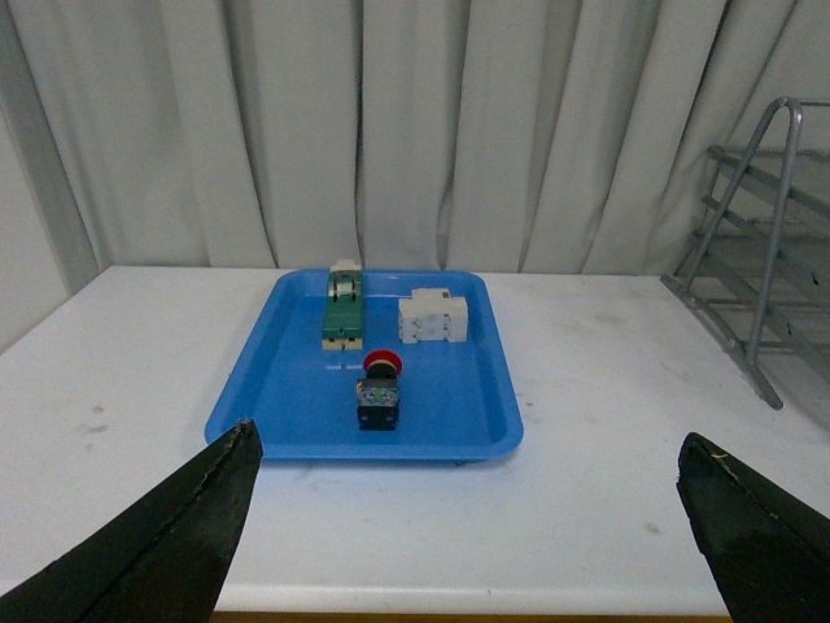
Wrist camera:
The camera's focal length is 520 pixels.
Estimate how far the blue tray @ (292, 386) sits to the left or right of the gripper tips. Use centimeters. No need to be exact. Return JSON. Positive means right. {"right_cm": -13}
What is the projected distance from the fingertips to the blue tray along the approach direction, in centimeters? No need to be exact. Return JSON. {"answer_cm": 34}
